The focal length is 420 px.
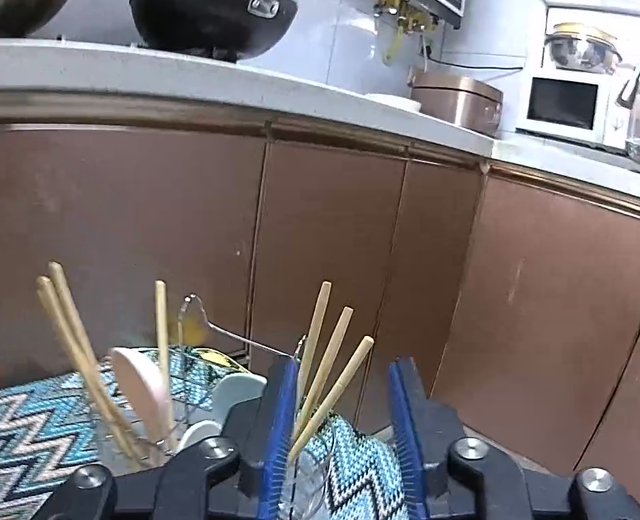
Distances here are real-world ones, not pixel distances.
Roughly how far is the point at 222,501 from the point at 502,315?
37.79 inches

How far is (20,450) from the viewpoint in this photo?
0.272 m

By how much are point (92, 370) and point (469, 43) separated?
168.5cm

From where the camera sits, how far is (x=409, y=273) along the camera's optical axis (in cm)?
82.2

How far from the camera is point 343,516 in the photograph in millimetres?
291

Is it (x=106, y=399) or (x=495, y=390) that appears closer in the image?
(x=106, y=399)

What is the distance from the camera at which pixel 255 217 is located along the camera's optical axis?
1.758ft

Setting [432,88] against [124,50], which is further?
[432,88]

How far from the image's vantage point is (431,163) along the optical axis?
2.507 feet

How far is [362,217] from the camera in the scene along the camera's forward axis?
677 mm

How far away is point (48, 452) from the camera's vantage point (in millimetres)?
283

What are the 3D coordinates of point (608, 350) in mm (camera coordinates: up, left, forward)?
(-193, -607, 720)

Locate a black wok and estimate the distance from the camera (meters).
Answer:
(210,15), 0.588 meters

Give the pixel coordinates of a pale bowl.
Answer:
[234, 386]

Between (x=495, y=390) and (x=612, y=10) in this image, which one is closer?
(x=495, y=390)

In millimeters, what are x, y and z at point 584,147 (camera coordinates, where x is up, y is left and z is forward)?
(379, -878, 1167)

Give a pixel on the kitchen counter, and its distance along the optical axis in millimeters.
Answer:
(60, 63), 309 millimeters

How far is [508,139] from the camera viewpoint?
1.384 meters

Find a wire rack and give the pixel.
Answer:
(223, 335)

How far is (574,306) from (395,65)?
106.2 cm

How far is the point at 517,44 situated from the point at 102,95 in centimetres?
149.1

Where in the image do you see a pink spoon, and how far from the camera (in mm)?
[142,383], 209 mm
